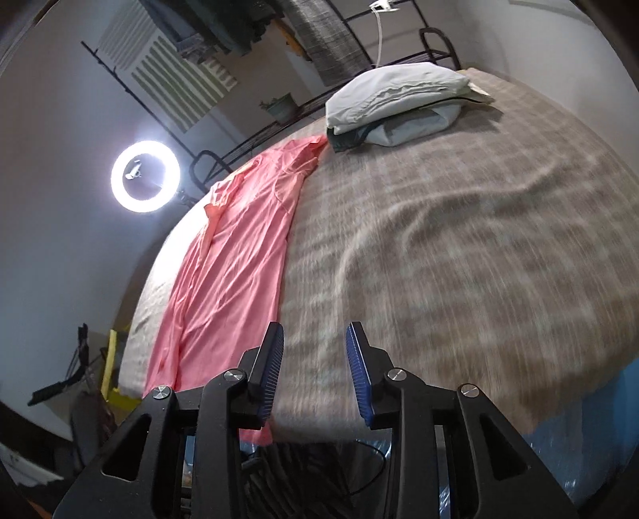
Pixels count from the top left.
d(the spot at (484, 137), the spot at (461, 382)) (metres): 0.268
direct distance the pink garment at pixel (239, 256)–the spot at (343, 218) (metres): 0.164
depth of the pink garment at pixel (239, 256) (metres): 0.343
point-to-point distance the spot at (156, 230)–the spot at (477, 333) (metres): 2.820
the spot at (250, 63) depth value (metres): 1.096
